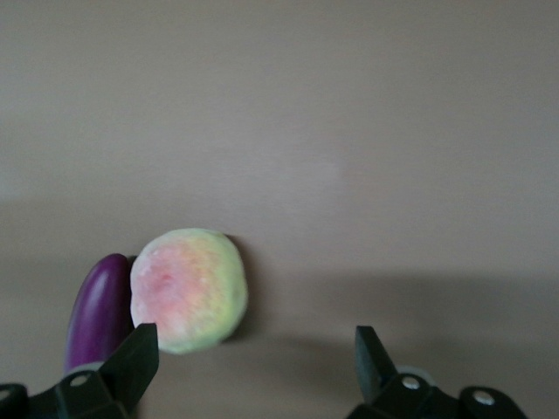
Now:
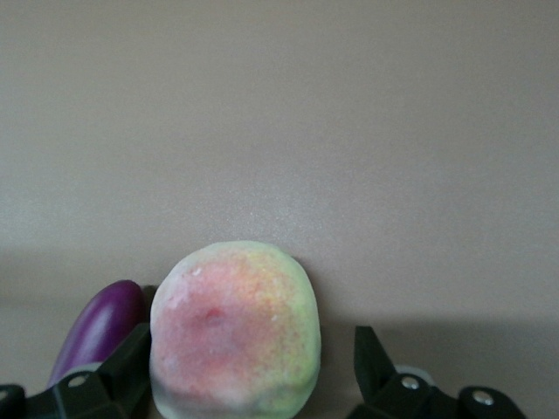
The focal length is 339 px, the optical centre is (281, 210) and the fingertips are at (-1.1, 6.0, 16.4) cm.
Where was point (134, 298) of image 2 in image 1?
[120, 266]
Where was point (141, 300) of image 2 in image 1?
[127, 266]
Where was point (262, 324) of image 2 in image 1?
[195, 283]
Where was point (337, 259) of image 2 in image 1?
[262, 236]
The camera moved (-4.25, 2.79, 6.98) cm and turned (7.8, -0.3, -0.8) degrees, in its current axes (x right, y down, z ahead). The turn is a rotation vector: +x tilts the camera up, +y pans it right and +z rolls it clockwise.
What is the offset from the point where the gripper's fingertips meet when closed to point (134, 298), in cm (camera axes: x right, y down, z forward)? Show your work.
Same point in image 1: (120, 266)
Lens distortion: small
Corrected for the turn = (120, 266) rotated by (-7.8, 0.3, 0.8) degrees = (116, 312)
Parallax in x = 116 - 134 = -18 px
Pixels from centre = 116 - 281 = -165 px
Depth = (focal length × move right - pixels from centre × move ahead) / parallax = (339 × (-4.25) - (-165) × 6.98) / (-18) = (-1440.75 - (-1151.7)) / (-18) = -289.05 / (-18) = 16.1 cm
Right of the camera = (x - centre x) × depth / focal length = (134 - 281) × 16.1 / 339 = -7.0 cm
Down from the camera = (y - centre y) × depth / focal length = (298 - 210) × 16.1 / 339 = 4.2 cm
Offset = (right, down, depth) - fingertips = (-7.0, 4.2, 16.1) - (-1.1, 6.0, 16.4) = (-5.9, -1.8, -0.3) cm
Between the fingers? no
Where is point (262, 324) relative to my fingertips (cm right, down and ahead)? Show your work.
Same point in image 1: (195, 283)
Lens distortion: small
Corrected for the turn = (195, 283) rotated by (-7.8, 0.3, 0.8) degrees = (192, 332)
Parallax in x = 192 - 262 = -70 px
Pixels from centre = 192 - 281 = -89 px
Depth = (focal length × move right - pixels from centre × move ahead) / parallax = (339 × (-4.25) - (-89) × 6.98) / (-70) = (-1440.75 - (-621.22)) / (-70) = -819.53 / (-70) = 11.7 cm
Right of the camera = (x - centre x) × depth / focal length = (262 - 281) × 11.7 / 339 = -0.7 cm
Down from the camera = (y - centre y) × depth / focal length = (324 - 210) × 11.7 / 339 = 3.9 cm
Offset = (right, down, depth) - fingertips = (-0.7, 3.9, 11.7) - (-1.1, 6.0, 16.4) = (0.4, -2.1, -4.7) cm
Between the fingers? no
